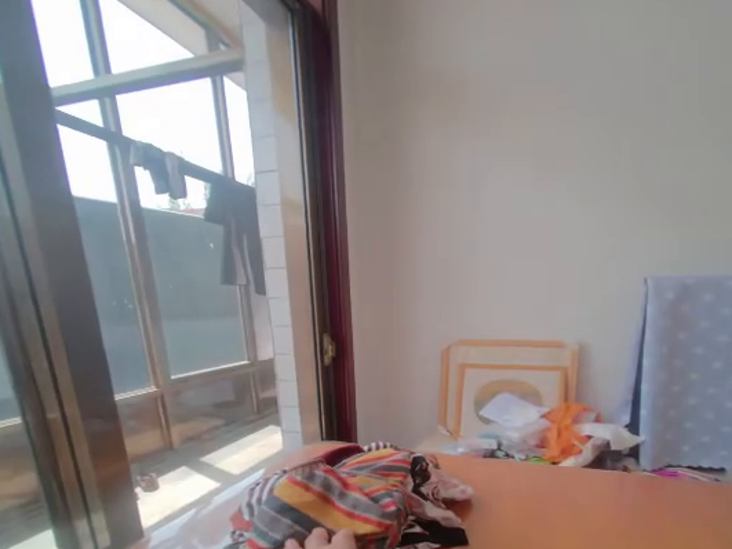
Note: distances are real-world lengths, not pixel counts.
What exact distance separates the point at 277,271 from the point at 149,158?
1007 millimetres

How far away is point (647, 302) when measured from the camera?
1.200 meters

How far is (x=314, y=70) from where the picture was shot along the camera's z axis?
59.40 inches

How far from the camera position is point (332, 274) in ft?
4.962

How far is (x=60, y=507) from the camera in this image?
0.735 meters

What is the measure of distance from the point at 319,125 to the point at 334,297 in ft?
2.141

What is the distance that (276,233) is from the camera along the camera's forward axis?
1.586 metres

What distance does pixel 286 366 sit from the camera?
161.6 centimetres

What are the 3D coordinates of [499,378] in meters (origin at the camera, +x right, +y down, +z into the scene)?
(0.488, 0.497, 1.500)

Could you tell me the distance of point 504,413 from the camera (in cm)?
138.6

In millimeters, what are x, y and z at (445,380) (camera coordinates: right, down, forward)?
(301, 530, 1579)

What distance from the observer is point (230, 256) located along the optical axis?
2.586 meters

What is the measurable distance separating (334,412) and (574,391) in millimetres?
868

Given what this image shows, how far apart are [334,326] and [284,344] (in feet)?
0.879

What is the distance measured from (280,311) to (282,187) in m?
0.519

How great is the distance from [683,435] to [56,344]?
1552mm

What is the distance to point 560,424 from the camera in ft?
3.979

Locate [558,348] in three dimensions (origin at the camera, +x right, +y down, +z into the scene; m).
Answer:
(0.700, 0.348, 1.509)
